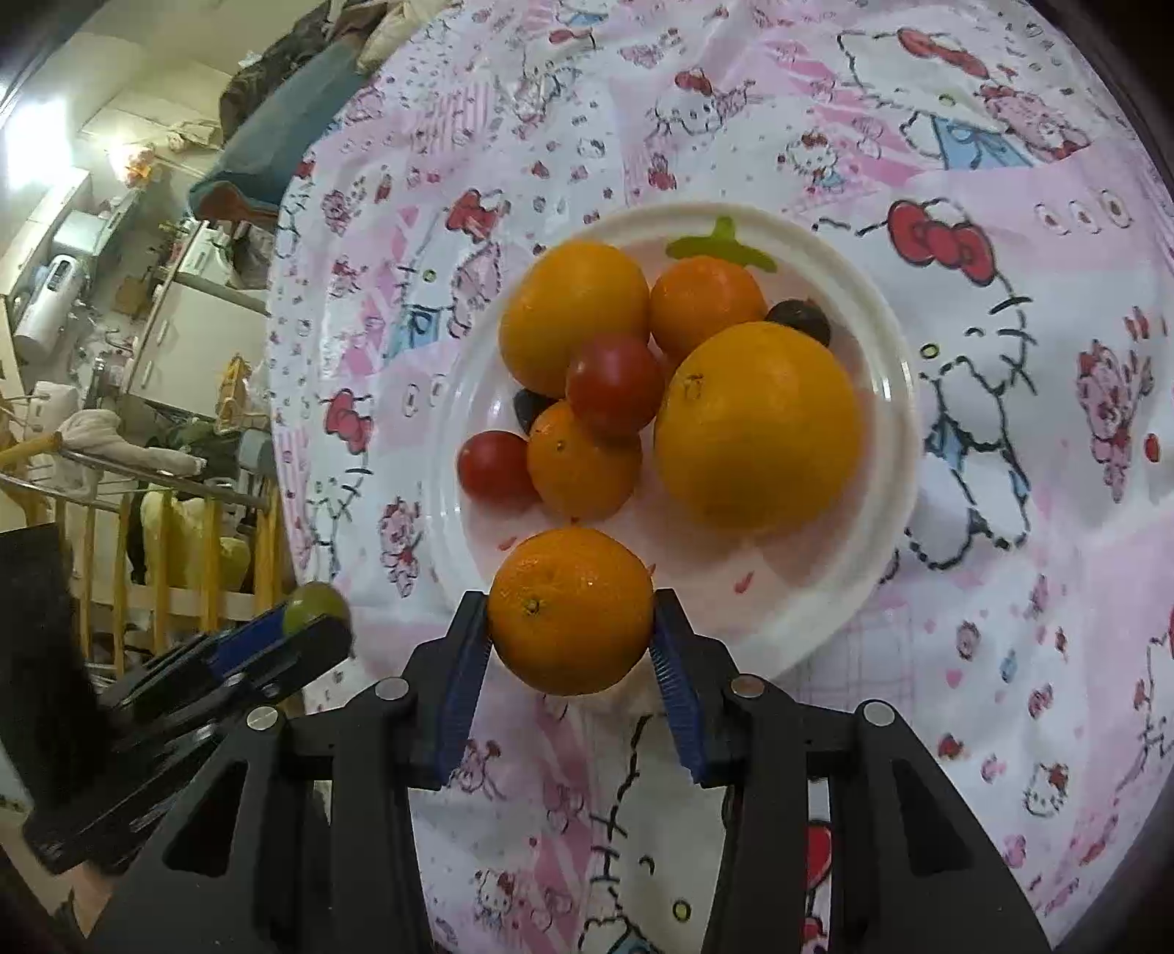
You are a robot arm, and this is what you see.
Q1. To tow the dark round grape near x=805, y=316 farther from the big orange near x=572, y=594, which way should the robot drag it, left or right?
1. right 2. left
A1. 1.

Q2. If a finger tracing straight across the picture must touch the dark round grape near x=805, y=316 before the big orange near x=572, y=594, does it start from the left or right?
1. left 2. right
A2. 2.

